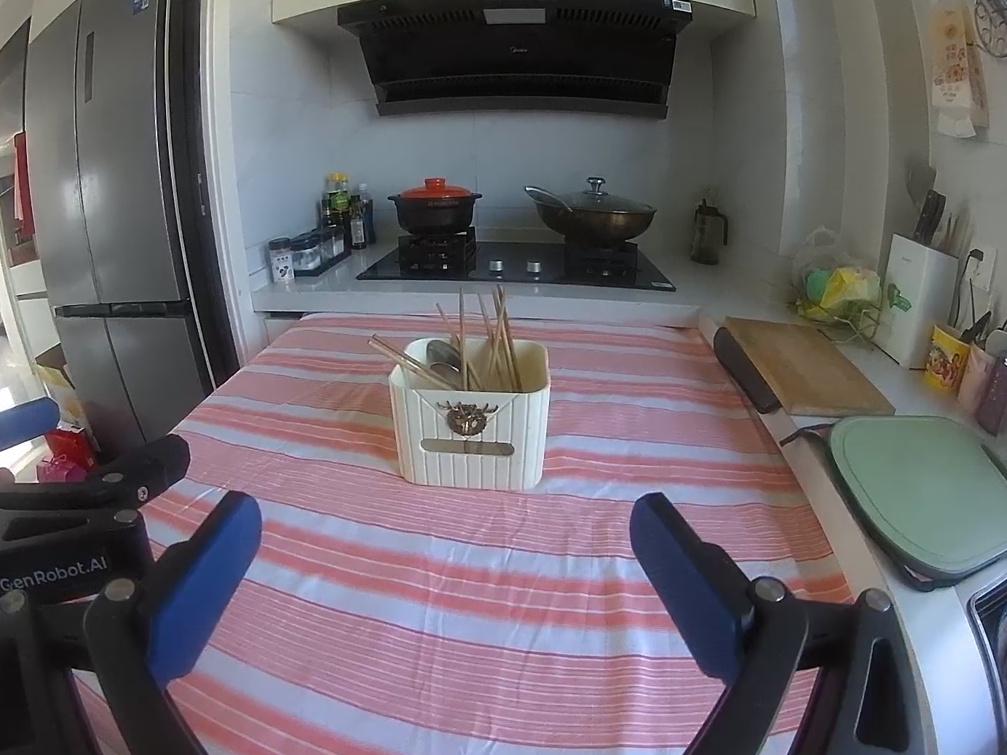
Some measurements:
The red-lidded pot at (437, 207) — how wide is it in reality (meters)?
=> 0.205 m
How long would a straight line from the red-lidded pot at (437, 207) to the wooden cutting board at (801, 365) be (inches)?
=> roughly 35.2 in
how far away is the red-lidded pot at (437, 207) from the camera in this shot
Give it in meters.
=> About 1.093 m from the camera.
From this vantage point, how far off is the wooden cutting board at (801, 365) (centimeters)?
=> It's about 53.2 cm away.
